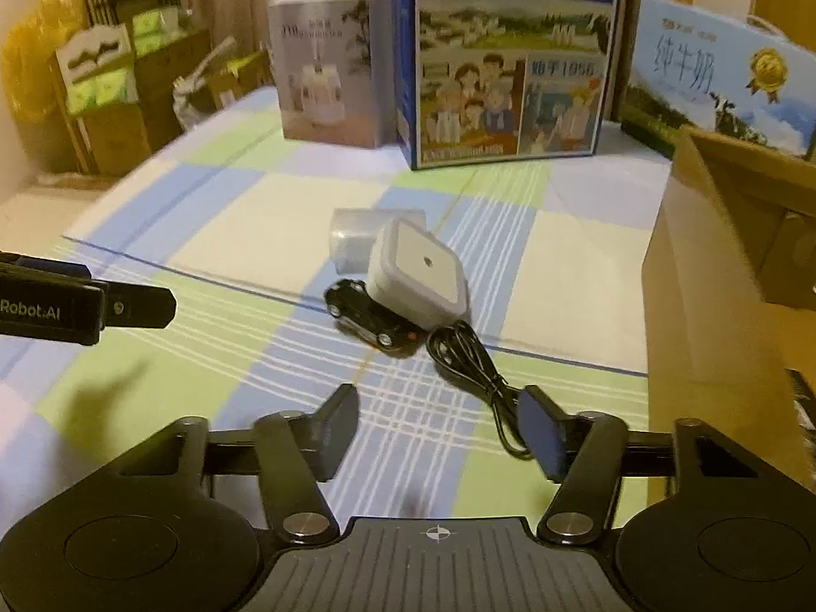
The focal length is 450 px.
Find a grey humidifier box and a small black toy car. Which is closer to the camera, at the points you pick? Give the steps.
Grey humidifier box: pixel (324, 63), depth ≈ 43.4 cm
Small black toy car: pixel (373, 319), depth ≈ 27.6 cm
Comparison: 27.6 < 43.4
Closer: small black toy car
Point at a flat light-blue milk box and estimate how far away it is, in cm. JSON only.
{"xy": [739, 74], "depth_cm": 36.1}
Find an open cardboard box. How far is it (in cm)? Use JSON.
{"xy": [739, 291], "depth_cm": 14.0}
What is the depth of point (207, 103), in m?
1.017
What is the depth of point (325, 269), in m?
0.337
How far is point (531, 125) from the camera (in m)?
0.448
